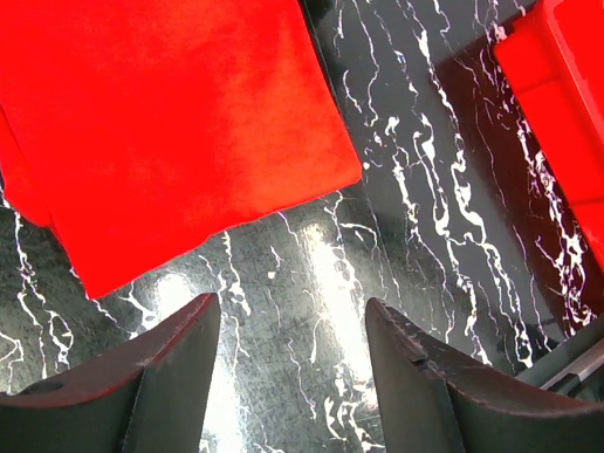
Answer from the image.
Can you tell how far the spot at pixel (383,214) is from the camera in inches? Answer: The depth is 16.5 inches.
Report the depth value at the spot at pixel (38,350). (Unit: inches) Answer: Its depth is about 11.0 inches.
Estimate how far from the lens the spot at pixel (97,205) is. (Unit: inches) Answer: Close to 11.0 inches.
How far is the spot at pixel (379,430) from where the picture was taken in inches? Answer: Roughly 15.2 inches.
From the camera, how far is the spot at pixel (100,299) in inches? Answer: About 11.8 inches from the camera.
